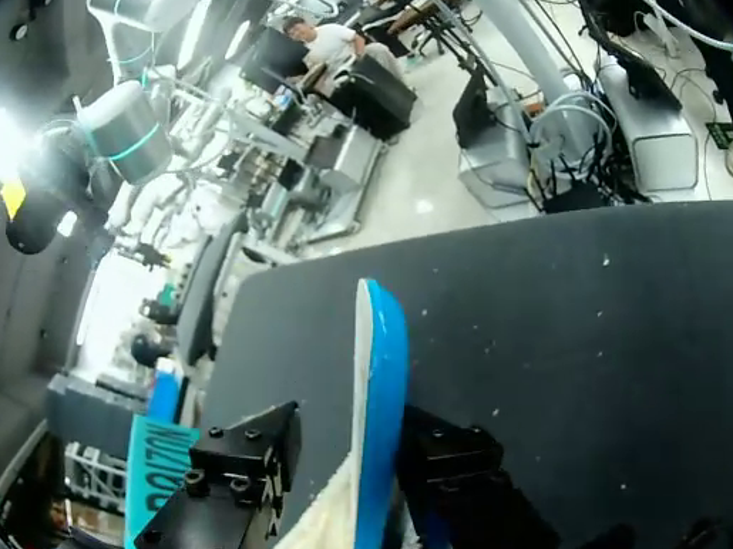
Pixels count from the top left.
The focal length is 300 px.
Depth comparison between pixel (147, 480) and pixel (258, 185): which is farther? Return JSON. Answer: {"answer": "pixel (258, 185)"}
Which sits in front relative to the camera, pixel (488, 192) or pixel (380, 443)? Return JSON. Answer: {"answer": "pixel (380, 443)"}
Which object, pixel (133, 448) or pixel (113, 329), has more distance to the camera? Return JSON. Answer: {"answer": "pixel (113, 329)"}
Work out how far pixel (252, 320) is from the camera's viewpoint. Report lengths in inches. Return JSON. Answer: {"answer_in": 19.2}
